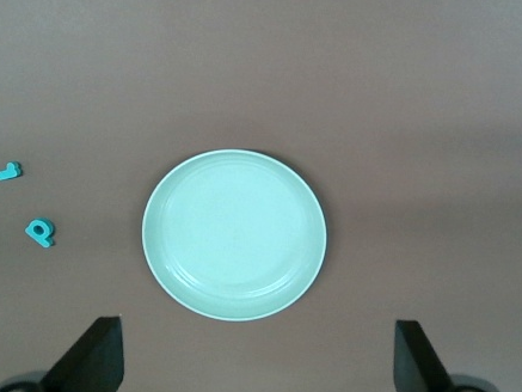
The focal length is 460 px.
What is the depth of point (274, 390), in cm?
57.2
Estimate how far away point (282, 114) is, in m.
0.492
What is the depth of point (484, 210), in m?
0.516
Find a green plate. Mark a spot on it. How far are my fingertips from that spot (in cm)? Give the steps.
Where the fingertips would meet: at (262, 330), depth ≈ 16.4 cm
Green plate: at (233, 236), depth ≈ 52.0 cm
Ahead = object depth − fingertip depth = 52.0 − 16.4 = 35.6 cm
Right of the fingertips ≈ -5.6 cm
Down from the fingertips ≈ 2.3 cm
Total distance = √(ahead² + right² + down²) = √(35.6² + (-5.6)² + 2.3²) = 36.1 cm
